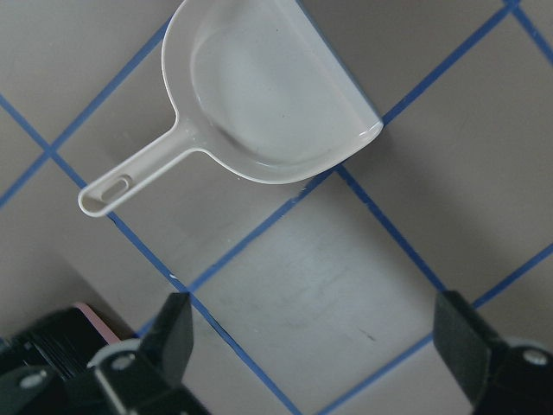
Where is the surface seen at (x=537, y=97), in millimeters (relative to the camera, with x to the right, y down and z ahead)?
(253, -108, 402)

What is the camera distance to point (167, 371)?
11.0 centimetres

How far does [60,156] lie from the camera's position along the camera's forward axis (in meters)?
0.458

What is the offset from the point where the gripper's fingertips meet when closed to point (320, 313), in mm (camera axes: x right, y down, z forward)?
(32, 85, 306)

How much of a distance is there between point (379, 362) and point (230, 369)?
17.8 centimetres

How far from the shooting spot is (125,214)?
0.464 metres

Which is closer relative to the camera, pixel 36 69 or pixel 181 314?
pixel 181 314

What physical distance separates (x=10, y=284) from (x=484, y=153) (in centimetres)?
56.8

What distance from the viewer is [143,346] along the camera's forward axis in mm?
108

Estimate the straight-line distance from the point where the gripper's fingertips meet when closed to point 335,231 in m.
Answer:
0.290

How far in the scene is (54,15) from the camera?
42.9 centimetres

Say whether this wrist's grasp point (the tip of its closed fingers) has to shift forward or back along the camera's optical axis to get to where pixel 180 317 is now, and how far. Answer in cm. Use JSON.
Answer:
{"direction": "back", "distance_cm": 3.2}

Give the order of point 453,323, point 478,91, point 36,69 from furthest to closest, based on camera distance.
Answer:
point 36,69 > point 478,91 > point 453,323

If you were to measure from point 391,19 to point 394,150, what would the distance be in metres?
0.129

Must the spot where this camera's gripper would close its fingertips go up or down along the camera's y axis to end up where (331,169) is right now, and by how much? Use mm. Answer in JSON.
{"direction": "up", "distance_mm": 77}

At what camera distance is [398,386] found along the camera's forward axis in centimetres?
47.4

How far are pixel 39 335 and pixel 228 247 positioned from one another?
244 mm

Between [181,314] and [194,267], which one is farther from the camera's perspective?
[194,267]

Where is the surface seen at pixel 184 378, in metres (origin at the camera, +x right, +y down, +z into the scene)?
(-0.122, 0.212, 0.496)

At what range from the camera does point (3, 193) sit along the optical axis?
0.472 m

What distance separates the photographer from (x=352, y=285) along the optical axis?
0.456 m

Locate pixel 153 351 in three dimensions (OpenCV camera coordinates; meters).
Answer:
(-0.035, 0.039, 0.108)

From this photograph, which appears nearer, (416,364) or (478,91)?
(478,91)

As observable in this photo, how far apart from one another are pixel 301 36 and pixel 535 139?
25.9cm

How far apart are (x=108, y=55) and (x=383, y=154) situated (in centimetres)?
31.1

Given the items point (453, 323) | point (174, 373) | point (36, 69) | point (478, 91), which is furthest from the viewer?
point (36, 69)

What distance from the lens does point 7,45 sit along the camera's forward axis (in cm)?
43.9
